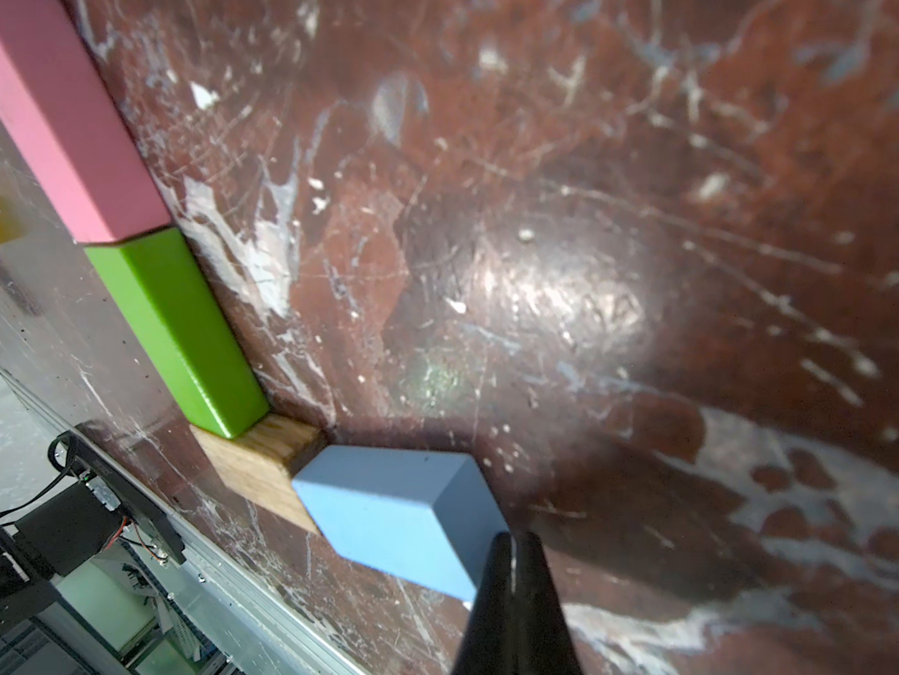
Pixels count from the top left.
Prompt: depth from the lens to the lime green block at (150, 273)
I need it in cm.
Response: ~11.4 centimetres.

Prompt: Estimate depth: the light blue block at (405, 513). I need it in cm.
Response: ~9.4 centimetres.

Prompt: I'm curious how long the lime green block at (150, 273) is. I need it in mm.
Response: ~60 millimetres.

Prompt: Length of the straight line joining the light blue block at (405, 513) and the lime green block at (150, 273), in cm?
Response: ~9.1 centimetres.

